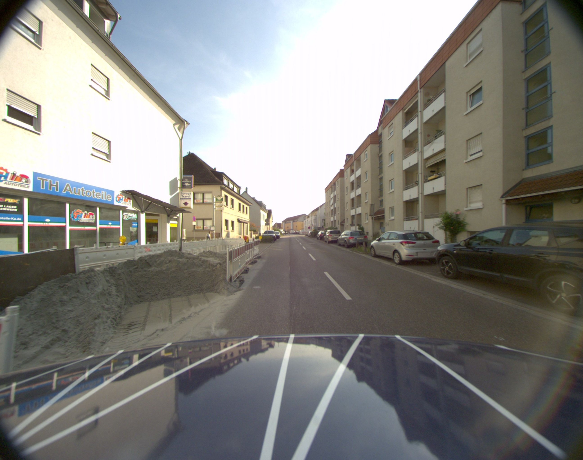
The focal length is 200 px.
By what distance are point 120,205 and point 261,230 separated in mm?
45780

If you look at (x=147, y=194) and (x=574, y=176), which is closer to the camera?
(x=574, y=176)

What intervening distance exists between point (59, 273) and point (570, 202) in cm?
1606

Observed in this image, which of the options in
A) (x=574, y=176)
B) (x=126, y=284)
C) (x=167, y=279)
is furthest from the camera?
(x=574, y=176)

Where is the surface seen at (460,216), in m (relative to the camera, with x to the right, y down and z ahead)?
(10.02, -0.94, 12.22)

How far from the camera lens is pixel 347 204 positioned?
36.6 metres

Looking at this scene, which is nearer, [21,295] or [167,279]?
[21,295]

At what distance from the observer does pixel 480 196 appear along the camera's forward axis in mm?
11089

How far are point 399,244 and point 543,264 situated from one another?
4.86 meters

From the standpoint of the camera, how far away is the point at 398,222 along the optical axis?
19236 mm

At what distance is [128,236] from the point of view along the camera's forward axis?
38.7 feet

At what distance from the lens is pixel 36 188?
6175 millimetres

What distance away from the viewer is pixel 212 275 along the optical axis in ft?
19.0

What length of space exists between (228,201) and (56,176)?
67.4 feet

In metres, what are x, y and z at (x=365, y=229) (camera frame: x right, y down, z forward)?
(9.83, -0.42, 27.57)

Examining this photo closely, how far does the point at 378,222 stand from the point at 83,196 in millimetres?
25774

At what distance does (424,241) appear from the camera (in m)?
8.59

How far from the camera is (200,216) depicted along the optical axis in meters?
24.4

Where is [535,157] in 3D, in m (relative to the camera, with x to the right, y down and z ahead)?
(11.78, -3.64, 9.93)

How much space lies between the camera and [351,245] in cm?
1667

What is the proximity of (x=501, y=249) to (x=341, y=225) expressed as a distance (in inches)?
1463

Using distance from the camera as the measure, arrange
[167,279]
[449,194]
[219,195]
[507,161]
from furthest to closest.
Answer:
[219,195] → [449,194] → [507,161] → [167,279]

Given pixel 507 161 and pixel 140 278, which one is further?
pixel 507 161
